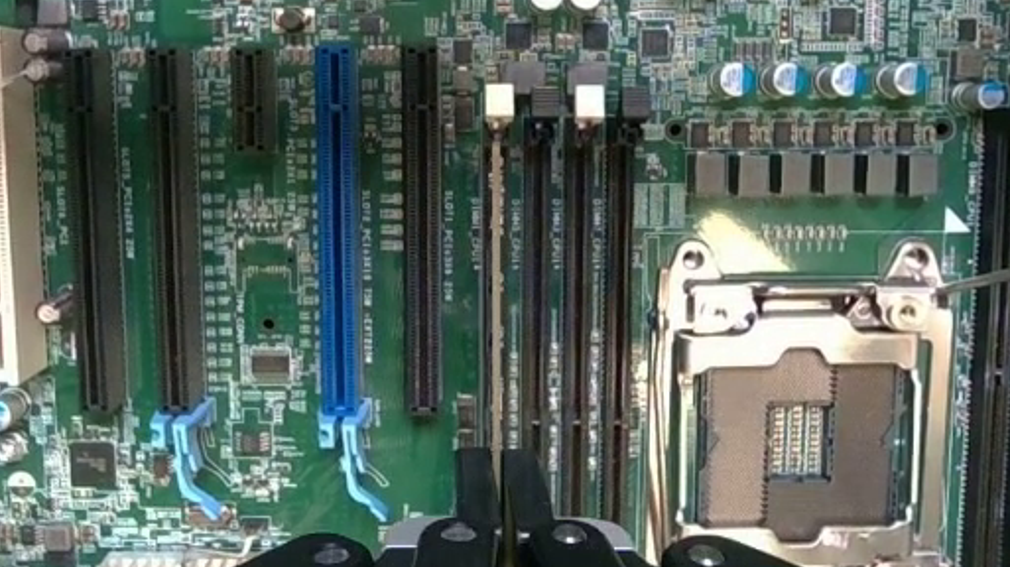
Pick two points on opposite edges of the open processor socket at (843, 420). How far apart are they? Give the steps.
Actual span ≈ 7.6 cm
Opposite edges: (653, 414), (947, 424)
Span in the image = sqrt((947 - 653)^2 + (424 - 414)^2) = 294 px
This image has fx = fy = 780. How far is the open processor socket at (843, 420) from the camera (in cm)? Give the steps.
Distance from the camera = focal length * actual span / span in the image = 780 * 7.6 / 294 = 20.2 cm
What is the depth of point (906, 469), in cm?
19.8
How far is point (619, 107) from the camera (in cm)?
18.2
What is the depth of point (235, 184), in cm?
19.7
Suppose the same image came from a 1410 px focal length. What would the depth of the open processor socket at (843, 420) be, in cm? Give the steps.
Distance from the camera = focal length * actual span / span in the image = 1410 * 7.6 / 294 = 36.4 cm
